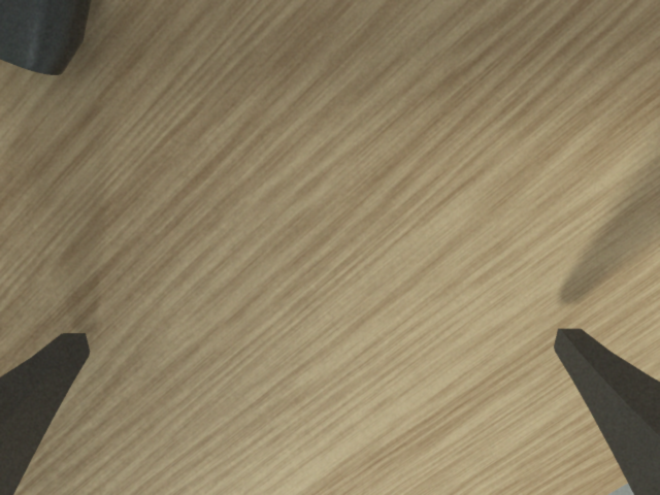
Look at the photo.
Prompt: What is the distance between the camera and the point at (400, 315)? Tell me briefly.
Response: Maybe 11.6 centimeters.

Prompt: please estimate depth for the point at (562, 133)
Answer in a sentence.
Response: The depth is 10.0 centimeters.

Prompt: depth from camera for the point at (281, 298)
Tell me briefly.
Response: Maybe 11.3 centimeters.

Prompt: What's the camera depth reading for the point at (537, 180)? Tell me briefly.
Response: 10.4 centimeters, roughly.

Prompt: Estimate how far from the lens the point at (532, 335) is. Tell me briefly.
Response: Around 12.1 centimeters.

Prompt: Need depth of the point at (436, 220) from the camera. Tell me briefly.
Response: Roughly 10.6 centimeters from the viewpoint.

